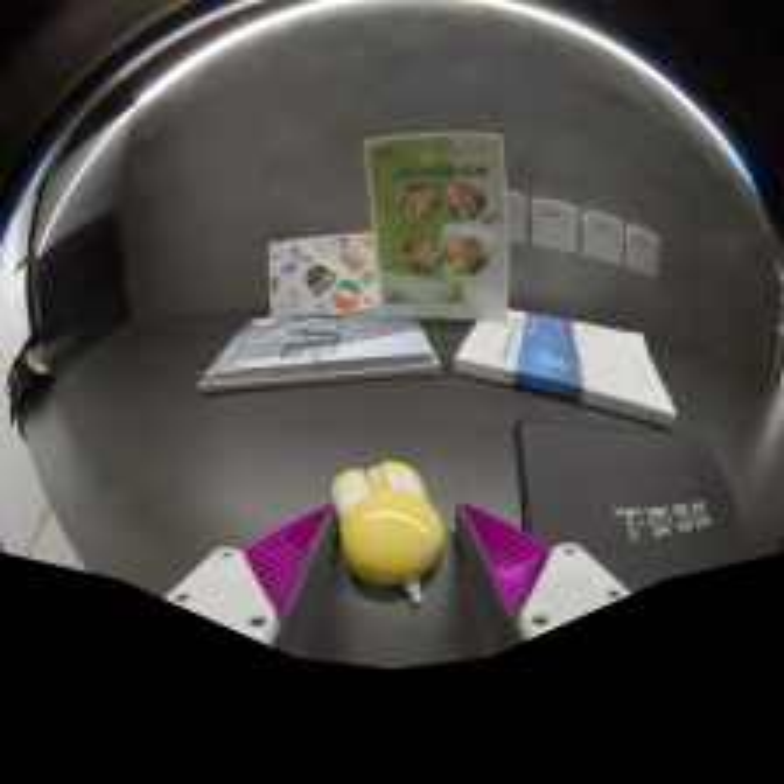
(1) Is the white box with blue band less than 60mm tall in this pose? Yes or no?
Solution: yes
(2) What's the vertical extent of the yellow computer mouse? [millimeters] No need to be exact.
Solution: approx. 58mm
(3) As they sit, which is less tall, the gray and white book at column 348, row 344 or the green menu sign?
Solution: the gray and white book
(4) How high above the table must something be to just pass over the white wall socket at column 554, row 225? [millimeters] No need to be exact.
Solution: approx. 232mm
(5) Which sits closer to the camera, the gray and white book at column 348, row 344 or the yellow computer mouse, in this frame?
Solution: the yellow computer mouse
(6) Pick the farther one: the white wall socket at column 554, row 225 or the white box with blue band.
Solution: the white wall socket
